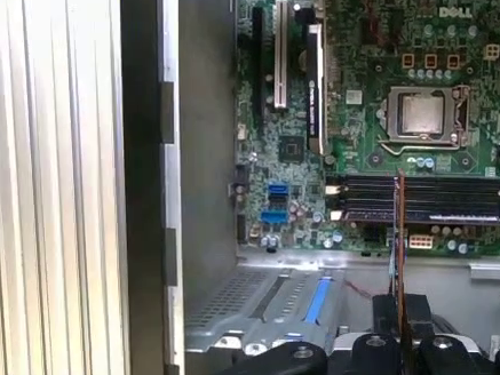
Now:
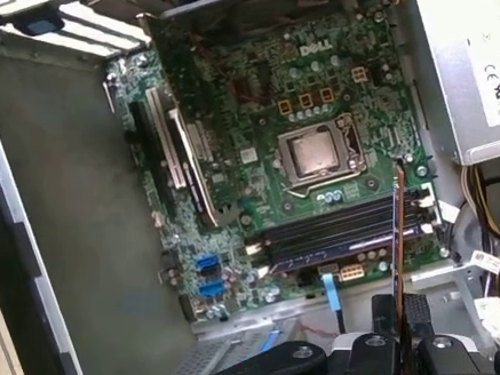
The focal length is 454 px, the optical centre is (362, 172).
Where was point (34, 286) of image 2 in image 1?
[163, 153]
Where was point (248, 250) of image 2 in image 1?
[328, 190]
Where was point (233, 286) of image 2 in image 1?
[296, 221]
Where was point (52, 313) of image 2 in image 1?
[170, 186]
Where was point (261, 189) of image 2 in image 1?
[355, 134]
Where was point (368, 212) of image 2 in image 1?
[456, 188]
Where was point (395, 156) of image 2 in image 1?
[497, 142]
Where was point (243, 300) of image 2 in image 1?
[299, 237]
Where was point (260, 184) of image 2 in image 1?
[355, 129]
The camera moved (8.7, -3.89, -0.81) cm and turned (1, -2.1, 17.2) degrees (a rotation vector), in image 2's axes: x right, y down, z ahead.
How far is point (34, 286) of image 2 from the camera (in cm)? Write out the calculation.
Same point in image 1: (163, 153)
Lens distortion: small
Without the rotation = (163, 153) rotated by (-1, 2.1, -17.2) degrees = (187, 217)
Parallax in x = 187 - 34 = 153 px
Pixels from centre = 187 - 362 = -175 px
Depth = (focal length * move right - pixels from centre * move ahead) / parallax = (454 * 8.7 - (-175) * (-0.81)) / 153 = (3949.8 - 141.75) / 153 = 3808.05 / 153 = 24.9 cm
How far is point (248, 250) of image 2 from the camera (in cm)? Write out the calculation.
Same point in image 1: (328, 190)
Lens distortion: small
Without the rotation = (328, 190) rotated by (-1, 2.1, -17.2) degrees = (352, 205)
Parallax in x = 352 - 248 = 104 px
Pixels from centre = 352 - 362 = -10 px
Depth = (focal length * move right - pixels from centre * move ahead) / parallax = (454 * 8.7 - (-10) * (-0.81)) / 104 = (3949.8 - 8.1) / 104 = 3941.7 / 104 = 37.9 cm
